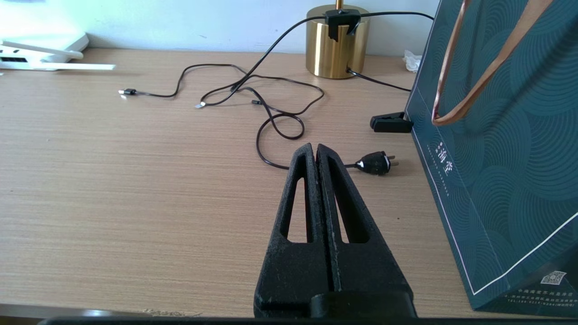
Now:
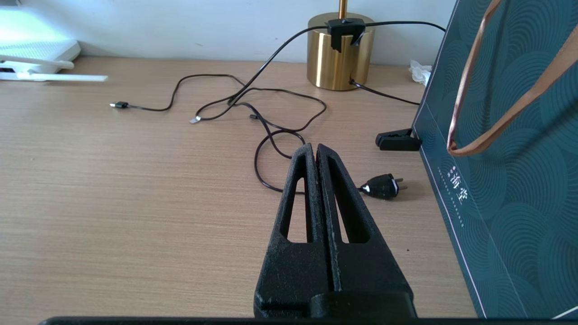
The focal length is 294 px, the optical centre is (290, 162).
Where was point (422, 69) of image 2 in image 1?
[415, 59]
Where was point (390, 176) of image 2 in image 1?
[383, 153]
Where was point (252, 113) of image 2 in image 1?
[253, 99]
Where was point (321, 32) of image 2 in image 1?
[319, 22]
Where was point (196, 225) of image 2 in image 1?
[203, 197]
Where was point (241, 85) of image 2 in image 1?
[243, 73]
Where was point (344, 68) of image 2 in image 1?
[341, 57]
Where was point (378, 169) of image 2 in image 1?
[372, 149]
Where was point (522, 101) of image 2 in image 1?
[490, 68]
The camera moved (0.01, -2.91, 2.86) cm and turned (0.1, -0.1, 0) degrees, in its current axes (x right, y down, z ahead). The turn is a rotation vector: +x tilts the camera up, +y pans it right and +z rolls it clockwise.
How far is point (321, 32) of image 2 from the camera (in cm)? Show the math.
Same point in image 1: (319, 22)
Lens distortion: small
With the camera's turn undone = (319, 22) rotated by (-0.1, 0.1, 0) degrees = (319, 23)
Shift in y = 23 - 32 = -9 px, too small to triangulate
Depth by eye ≈ 49.3 cm
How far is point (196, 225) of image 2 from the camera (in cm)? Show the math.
Same point in image 1: (203, 197)
Lens distortion: small
With the camera's turn undone = (203, 197) rotated by (-0.1, 0.1, 0) degrees = (204, 198)
Shift in y = 198 - 225 = -27 px
Pixels from centre = 198 - 162 = 36 px
Depth = (focal length · move down - pixels from centre · move ahead) / shift = (294 · (-2.91) - 36 · 2.86) / (-27) = (-855.54 - 102.96) / (-27) = -958.5 / (-27) = 35.5 cm
